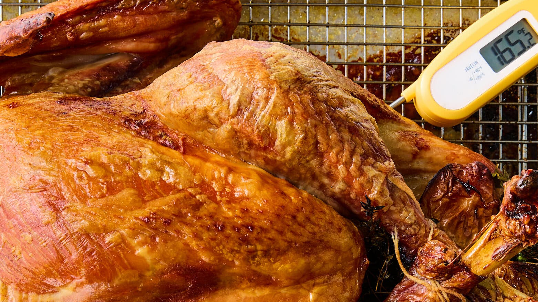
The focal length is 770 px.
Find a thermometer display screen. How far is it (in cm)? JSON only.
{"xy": [509, 45], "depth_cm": 41.6}
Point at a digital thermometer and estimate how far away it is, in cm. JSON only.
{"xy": [498, 51], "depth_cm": 41.6}
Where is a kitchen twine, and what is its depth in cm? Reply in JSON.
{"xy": [432, 283], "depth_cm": 32.9}
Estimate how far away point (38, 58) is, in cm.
36.5
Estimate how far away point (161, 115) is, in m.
0.336
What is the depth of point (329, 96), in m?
0.338
